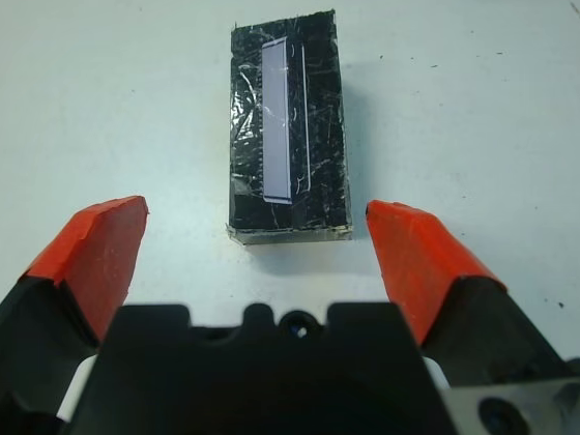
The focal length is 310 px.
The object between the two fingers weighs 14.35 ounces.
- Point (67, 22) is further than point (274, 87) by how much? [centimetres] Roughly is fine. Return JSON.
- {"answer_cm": 13}
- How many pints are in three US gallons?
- 24 pints
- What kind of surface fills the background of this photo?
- It is a plain white surface with a few small dark marks and specks.
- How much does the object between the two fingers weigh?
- It weighs 14.35 ounces.
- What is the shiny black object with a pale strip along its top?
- It is a rectangular box-like block with a shiny black covering.
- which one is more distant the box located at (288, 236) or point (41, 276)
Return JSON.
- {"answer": "box located at (288, 236)"}
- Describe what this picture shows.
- A gripper with two red-orange fingertips is open around a black rectangular block on a white surface.
